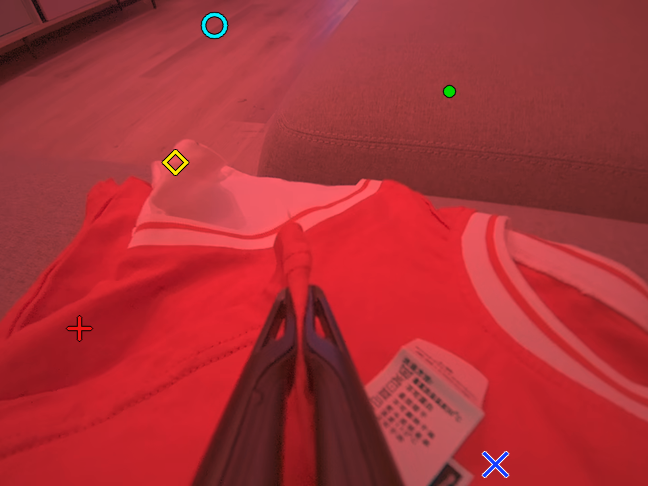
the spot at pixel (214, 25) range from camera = 1895 mm
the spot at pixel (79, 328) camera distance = 106 mm
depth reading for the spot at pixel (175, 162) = 156 mm
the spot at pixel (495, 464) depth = 90 mm
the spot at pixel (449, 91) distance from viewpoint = 340 mm
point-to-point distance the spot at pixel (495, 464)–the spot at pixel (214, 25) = 2311 mm
